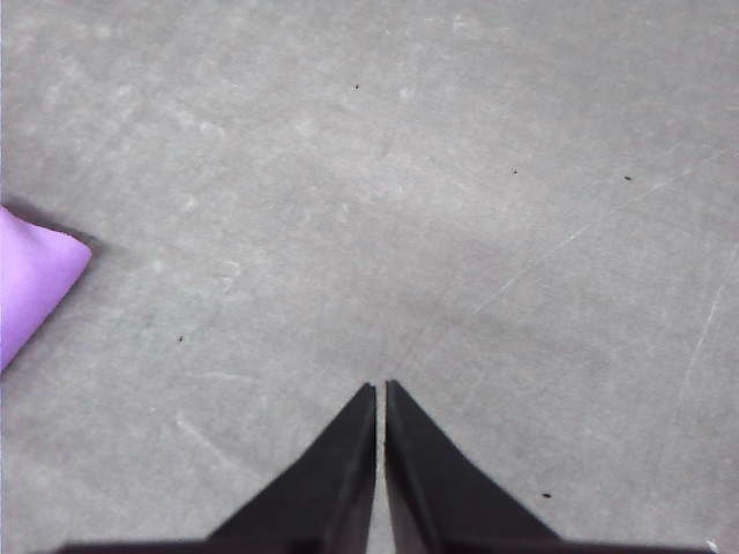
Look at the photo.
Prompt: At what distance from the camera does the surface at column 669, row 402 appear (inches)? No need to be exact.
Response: 14 inches

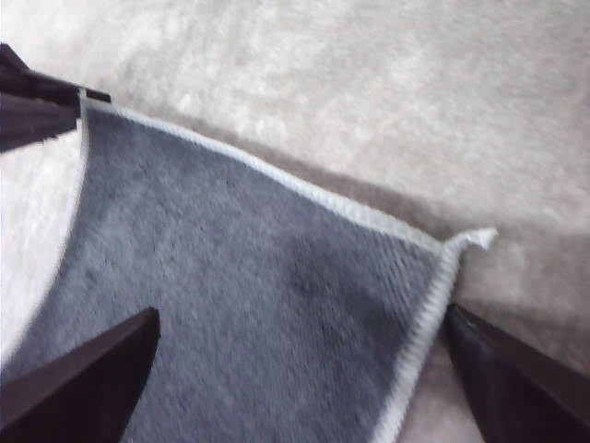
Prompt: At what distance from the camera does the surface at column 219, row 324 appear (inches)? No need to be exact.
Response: 7 inches

